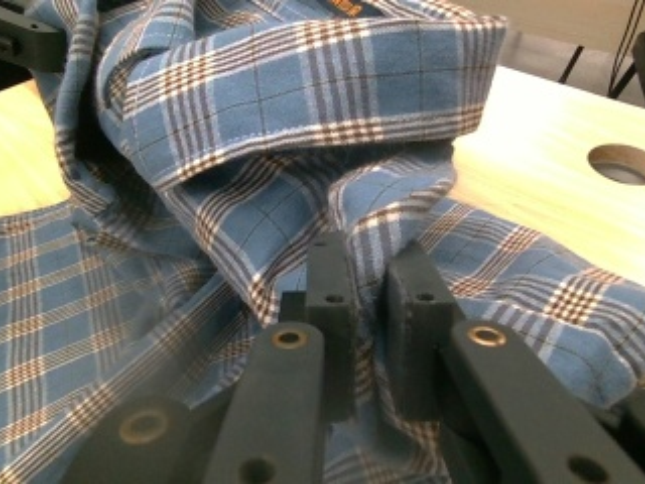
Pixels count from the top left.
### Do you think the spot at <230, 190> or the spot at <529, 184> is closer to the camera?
the spot at <230, 190>

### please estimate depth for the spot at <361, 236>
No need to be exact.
0.10 m

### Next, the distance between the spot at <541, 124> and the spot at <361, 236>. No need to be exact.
0.32 m

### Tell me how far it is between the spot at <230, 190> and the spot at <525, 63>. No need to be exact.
1.96 m

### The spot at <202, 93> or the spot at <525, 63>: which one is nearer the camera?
the spot at <202, 93>

